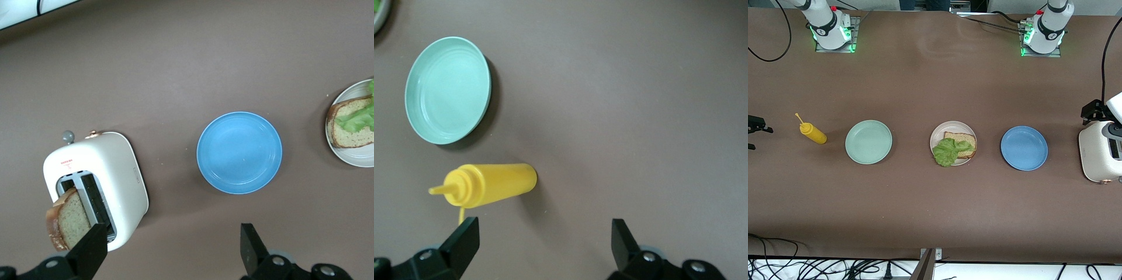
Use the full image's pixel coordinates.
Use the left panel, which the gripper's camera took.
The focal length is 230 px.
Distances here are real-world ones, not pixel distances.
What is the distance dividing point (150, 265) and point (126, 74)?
1.688ft

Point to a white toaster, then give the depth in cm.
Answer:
(111,169), 43.0 cm

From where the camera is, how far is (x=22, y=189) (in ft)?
2.001

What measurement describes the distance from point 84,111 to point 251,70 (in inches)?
16.51

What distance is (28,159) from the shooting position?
1.949ft

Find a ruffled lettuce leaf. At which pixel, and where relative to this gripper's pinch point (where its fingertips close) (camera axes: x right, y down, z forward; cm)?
(360,117), offset (37.9, -11.6, 31.8)

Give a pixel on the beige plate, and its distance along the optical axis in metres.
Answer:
[357, 156], 0.527 metres

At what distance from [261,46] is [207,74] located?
0.446 feet

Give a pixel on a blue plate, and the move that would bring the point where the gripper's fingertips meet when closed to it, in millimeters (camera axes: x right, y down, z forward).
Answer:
[239, 151], offset (132, -39, 384)

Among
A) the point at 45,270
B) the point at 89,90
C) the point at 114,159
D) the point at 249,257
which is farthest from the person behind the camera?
the point at 89,90

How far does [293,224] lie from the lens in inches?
22.65

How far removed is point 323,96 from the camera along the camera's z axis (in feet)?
1.709

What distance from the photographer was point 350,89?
0.501 meters

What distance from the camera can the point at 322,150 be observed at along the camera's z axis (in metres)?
0.541

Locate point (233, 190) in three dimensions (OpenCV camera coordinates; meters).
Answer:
(0.109, 0.118, 0.555)

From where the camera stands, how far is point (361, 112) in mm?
484

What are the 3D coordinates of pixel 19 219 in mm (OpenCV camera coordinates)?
(-472, 216, 626)

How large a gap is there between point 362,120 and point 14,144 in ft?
2.758

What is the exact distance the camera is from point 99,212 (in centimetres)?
45.0

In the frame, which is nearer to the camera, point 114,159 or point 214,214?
point 114,159

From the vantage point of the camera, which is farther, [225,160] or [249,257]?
[225,160]
